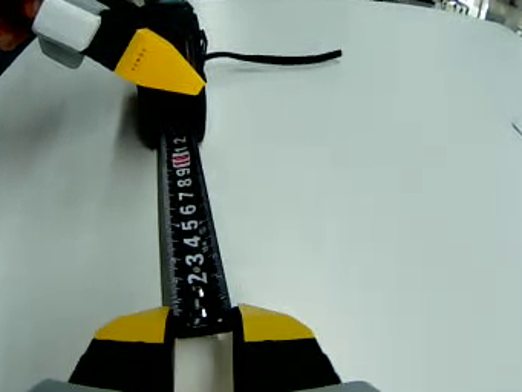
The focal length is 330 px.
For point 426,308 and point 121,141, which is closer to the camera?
point 426,308

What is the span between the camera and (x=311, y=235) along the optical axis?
0.558ft

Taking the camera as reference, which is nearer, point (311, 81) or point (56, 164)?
point (56, 164)

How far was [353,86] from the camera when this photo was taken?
0.28 metres

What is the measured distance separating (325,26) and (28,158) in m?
0.40

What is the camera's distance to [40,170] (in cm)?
18.7

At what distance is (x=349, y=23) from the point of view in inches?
16.62

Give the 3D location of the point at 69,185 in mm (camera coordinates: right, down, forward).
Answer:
(-120, -4, 180)

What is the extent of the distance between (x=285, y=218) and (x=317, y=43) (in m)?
0.27

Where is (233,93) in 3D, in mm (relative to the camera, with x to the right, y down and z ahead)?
(-22, -85, 261)

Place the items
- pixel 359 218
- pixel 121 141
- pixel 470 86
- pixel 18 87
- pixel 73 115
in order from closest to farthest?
1. pixel 359 218
2. pixel 121 141
3. pixel 73 115
4. pixel 18 87
5. pixel 470 86

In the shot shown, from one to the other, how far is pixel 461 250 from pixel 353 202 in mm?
76

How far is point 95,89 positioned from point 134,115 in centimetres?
7.1

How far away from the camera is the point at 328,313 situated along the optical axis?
141mm

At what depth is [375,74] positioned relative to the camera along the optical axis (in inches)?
12.09

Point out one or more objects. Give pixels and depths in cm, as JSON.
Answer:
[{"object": "black tape measure case", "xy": [170, 115], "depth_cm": 19.1}]

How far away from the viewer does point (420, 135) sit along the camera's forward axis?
237 mm

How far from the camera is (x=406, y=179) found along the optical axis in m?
0.20
